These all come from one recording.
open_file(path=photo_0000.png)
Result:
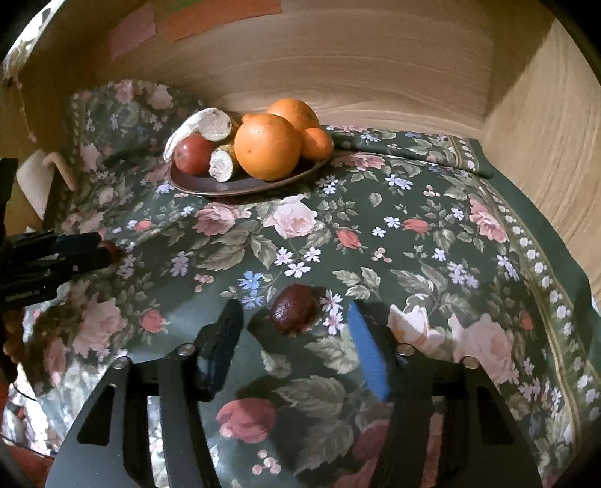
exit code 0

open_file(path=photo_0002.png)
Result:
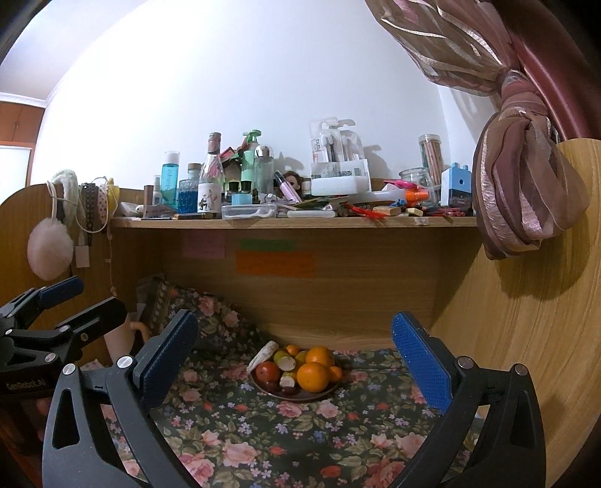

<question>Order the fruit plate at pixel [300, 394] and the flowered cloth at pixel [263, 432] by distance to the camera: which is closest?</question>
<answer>flowered cloth</answer>
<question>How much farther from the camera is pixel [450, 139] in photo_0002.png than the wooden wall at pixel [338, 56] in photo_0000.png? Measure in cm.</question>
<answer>20.8</answer>
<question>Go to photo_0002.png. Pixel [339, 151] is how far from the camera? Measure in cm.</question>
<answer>46.5</answer>
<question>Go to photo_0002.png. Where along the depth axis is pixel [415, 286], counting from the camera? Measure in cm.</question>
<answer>50.9</answer>
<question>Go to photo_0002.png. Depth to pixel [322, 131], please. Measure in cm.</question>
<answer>46.3</answer>
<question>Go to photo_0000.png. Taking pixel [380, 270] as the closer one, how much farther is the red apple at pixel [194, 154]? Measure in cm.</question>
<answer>7.3</answer>
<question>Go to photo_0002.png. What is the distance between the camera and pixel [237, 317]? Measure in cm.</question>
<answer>53.2</answer>
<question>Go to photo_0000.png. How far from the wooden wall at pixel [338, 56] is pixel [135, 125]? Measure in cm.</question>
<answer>32.0</answer>
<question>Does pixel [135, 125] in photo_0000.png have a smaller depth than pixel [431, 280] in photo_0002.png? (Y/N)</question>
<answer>Y.</answer>
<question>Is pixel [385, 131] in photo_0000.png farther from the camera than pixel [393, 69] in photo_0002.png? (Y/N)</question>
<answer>N.</answer>
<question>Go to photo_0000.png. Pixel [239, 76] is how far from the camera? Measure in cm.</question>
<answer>29.0</answer>
